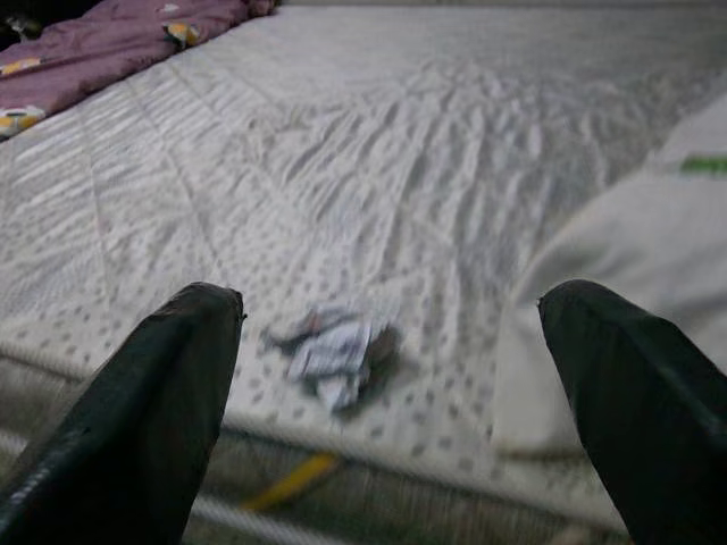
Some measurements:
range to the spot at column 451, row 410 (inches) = 11.7
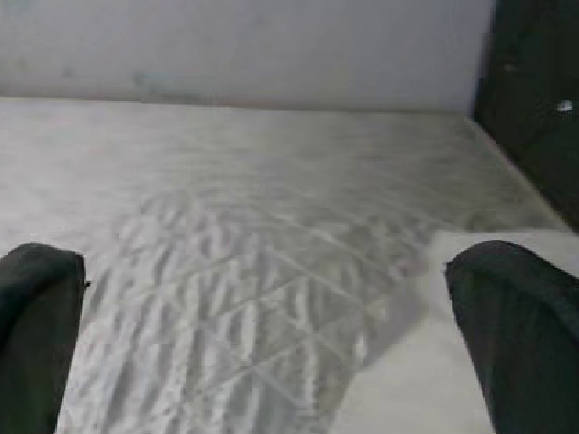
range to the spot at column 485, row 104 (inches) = 51.3
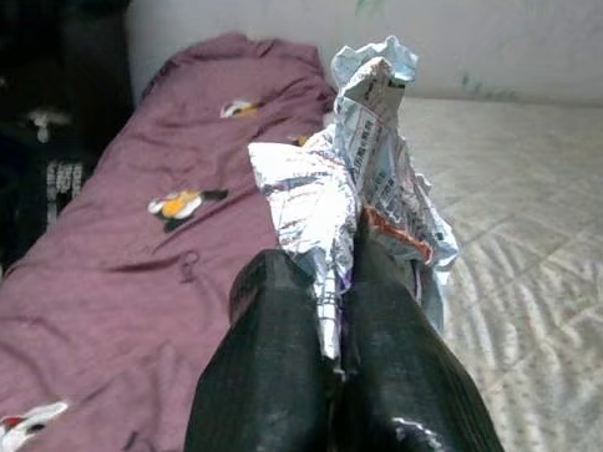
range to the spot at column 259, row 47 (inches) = 52.4
